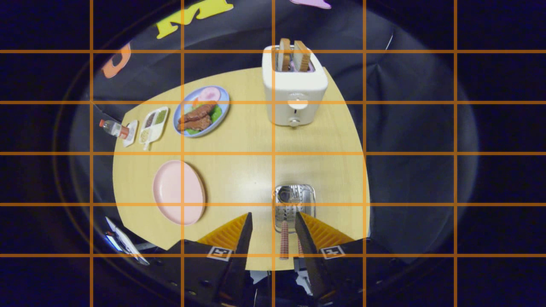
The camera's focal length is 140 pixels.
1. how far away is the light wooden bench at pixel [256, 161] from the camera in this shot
The depth is 35.3 cm.
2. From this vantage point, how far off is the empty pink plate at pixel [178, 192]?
The empty pink plate at pixel [178, 192] sits about 32.2 cm away.
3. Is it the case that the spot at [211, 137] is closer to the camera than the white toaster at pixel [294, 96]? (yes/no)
no
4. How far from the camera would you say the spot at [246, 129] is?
About 37.9 cm from the camera.
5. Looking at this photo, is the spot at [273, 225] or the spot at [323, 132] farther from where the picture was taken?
Probably the spot at [323, 132].
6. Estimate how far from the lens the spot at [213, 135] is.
Close to 37.6 cm.
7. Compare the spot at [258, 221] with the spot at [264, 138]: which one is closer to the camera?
The spot at [258, 221], it seems.
